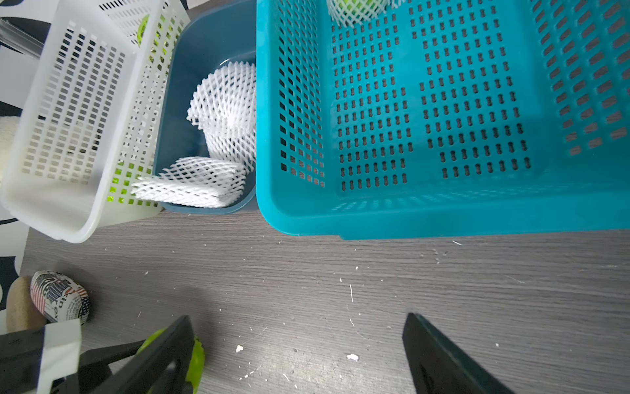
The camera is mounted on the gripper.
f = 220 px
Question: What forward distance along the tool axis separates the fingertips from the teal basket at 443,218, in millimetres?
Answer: 41 mm

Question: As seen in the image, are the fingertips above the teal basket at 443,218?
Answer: No

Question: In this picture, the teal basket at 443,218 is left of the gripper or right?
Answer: Right

